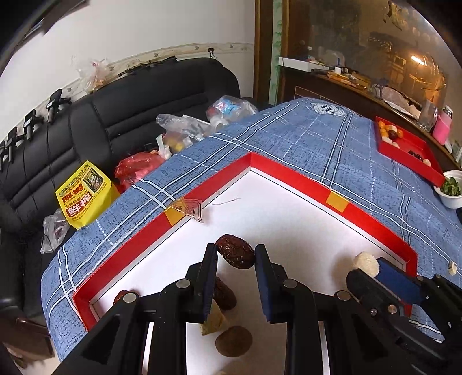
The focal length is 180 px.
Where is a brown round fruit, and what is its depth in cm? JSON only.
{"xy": [234, 341], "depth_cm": 9.2}
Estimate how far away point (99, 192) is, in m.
0.481
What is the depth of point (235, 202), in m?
0.197
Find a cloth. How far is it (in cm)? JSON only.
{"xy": [324, 141], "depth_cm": 30.4}
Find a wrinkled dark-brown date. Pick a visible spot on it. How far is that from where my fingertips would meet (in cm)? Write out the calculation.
Where the fingertips would meet: at (231, 250), depth ≈ 13.1 cm
Wrinkled dark-brown date: at (234, 250), depth ≈ 11.4 cm
Ahead = object depth - fingertip depth = 11.4 - 13.1 = -1.7 cm
Right of the fingertips ≈ 0.2 cm
Down from the fingertips ≈ -0.5 cm
Distance = sqrt(ahead^2 + right^2 + down^2) = sqrt((-1.7)^2 + 0.2^2 + (-0.5)^2) = 1.8 cm
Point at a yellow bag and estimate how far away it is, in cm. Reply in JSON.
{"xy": [84, 197], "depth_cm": 48.9}
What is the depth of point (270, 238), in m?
0.168
